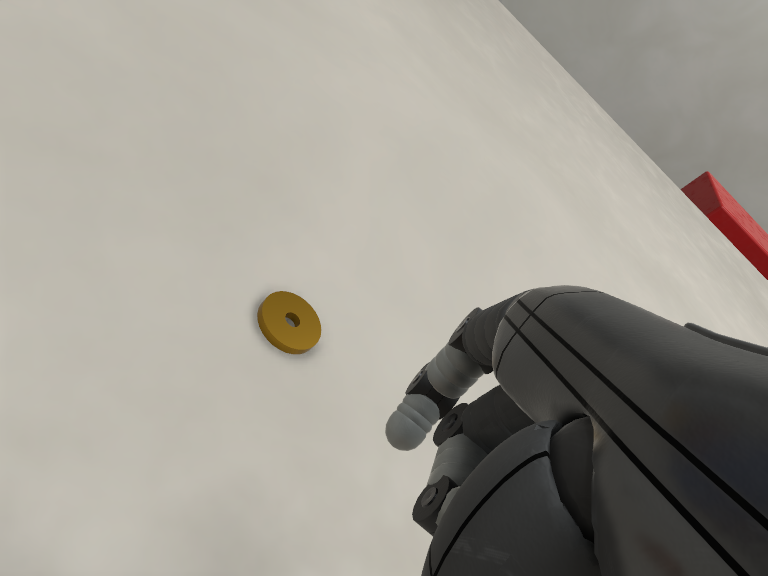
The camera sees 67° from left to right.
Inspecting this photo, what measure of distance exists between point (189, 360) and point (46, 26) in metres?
0.200

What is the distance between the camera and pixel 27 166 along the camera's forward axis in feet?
0.817

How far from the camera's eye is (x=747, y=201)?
3.064 metres

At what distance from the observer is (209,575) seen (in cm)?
20.3

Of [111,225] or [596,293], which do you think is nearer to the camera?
[596,293]

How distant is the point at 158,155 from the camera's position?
0.991 ft

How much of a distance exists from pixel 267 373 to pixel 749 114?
129.70 inches

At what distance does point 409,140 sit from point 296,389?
29.7 centimetres

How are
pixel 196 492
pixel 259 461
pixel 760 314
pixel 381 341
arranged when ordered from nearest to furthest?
pixel 196 492
pixel 259 461
pixel 381 341
pixel 760 314

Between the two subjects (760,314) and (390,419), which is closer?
(390,419)

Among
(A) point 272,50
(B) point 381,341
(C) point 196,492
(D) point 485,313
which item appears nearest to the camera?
(D) point 485,313

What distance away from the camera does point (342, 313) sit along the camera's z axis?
0.323 m

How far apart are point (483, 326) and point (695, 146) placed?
3349 mm

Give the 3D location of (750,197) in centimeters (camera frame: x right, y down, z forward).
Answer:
(192.9, -47.6, 304.9)

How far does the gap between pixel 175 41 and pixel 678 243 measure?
2.668ft

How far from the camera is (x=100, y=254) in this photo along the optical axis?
0.811 feet

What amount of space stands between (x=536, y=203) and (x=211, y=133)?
380 millimetres

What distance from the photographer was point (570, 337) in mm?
90

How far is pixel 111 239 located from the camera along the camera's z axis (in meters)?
0.255

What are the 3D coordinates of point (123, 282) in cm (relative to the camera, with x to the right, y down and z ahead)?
(-11.1, -0.2, 24.7)

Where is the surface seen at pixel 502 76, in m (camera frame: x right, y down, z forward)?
(0.166, -0.296, 0.809)

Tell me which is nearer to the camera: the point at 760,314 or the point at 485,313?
the point at 485,313

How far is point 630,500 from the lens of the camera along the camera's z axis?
0.197ft
